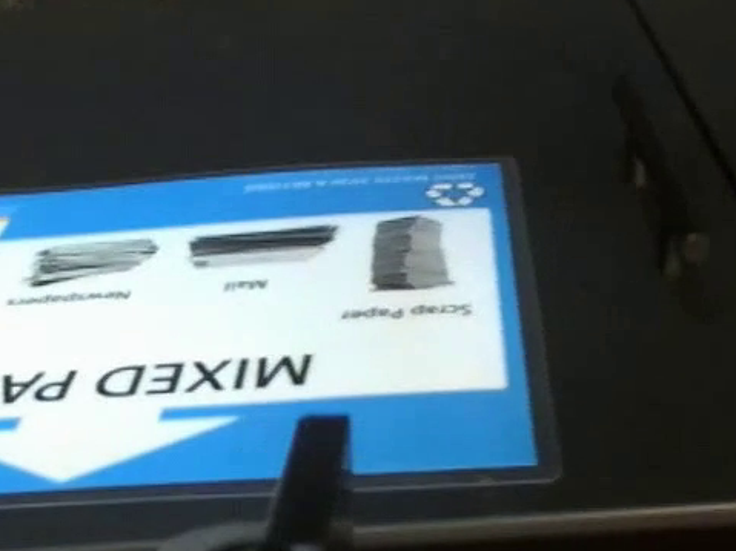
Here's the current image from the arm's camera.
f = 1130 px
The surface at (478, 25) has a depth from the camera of sixty-eight centimetres.
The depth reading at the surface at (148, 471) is thirty-three centimetres.
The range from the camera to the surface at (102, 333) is forty centimetres.
